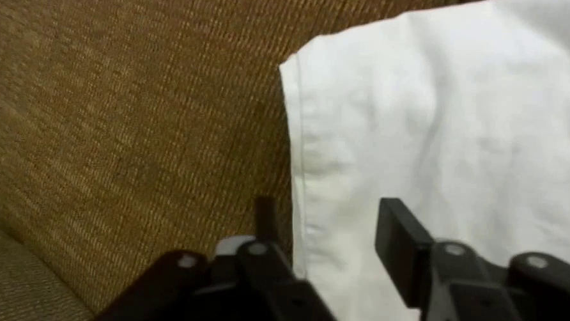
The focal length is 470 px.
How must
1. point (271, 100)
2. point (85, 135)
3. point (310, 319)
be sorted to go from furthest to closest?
point (85, 135)
point (271, 100)
point (310, 319)

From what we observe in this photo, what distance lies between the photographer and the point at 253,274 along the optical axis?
0.112 meters

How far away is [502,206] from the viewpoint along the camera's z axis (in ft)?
0.627

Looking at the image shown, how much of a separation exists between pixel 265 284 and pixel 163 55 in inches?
9.49

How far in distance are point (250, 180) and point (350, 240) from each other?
0.244ft

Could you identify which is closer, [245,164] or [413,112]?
[413,112]

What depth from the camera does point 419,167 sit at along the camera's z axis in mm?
207

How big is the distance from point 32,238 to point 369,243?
283 mm

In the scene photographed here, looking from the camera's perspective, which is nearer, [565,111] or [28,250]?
[565,111]

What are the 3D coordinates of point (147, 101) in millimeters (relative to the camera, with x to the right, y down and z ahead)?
(-94, -40, 313)

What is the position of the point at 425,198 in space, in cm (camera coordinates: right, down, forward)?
(5.9, 1.6, 20.5)

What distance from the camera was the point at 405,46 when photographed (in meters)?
0.215

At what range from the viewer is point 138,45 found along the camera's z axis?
322mm

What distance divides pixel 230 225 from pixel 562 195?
0.161m

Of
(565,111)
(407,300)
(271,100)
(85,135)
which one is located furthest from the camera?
(85,135)

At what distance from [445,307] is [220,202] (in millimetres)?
186

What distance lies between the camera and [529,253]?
12.8 cm

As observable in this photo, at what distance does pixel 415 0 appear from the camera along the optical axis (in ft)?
0.770

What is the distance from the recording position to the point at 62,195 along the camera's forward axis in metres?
0.347

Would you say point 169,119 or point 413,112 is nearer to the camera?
point 413,112

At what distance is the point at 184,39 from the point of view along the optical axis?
11.88 inches

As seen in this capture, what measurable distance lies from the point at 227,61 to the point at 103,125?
0.374ft

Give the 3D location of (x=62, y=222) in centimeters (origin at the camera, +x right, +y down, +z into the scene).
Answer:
(-17.0, 4.7, 34.4)
